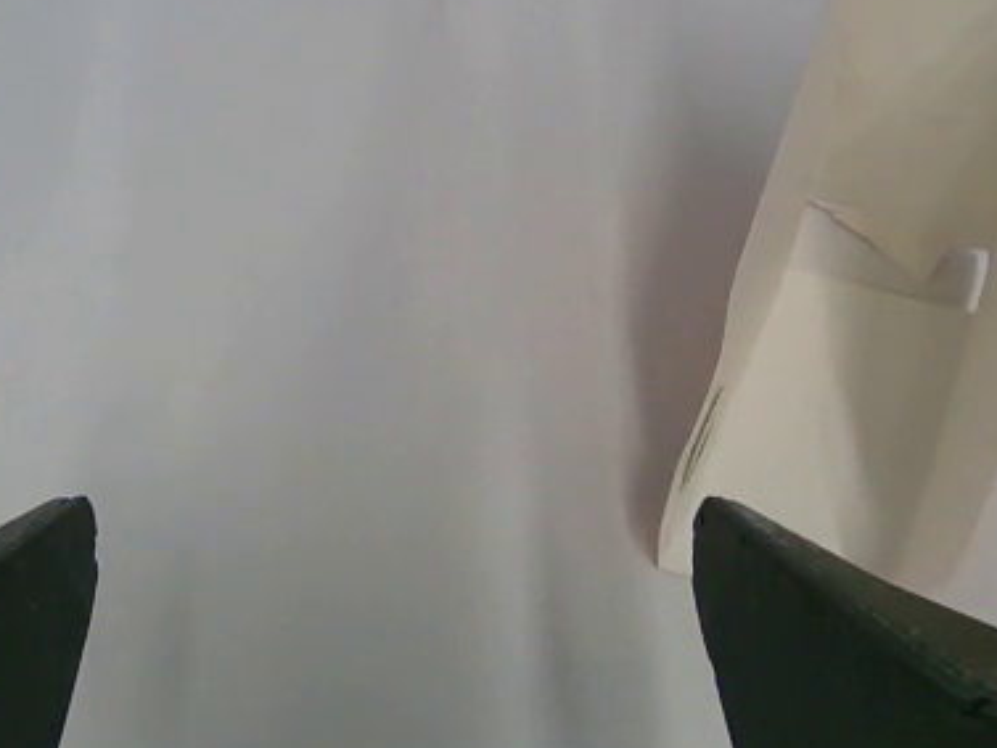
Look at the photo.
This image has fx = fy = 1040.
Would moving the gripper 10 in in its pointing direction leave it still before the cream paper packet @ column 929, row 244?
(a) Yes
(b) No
b
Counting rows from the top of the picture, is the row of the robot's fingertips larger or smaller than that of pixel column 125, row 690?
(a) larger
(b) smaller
b
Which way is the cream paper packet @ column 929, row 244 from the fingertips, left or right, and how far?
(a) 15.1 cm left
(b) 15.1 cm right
b
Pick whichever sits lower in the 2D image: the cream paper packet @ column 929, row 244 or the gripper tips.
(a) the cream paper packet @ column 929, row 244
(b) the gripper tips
b
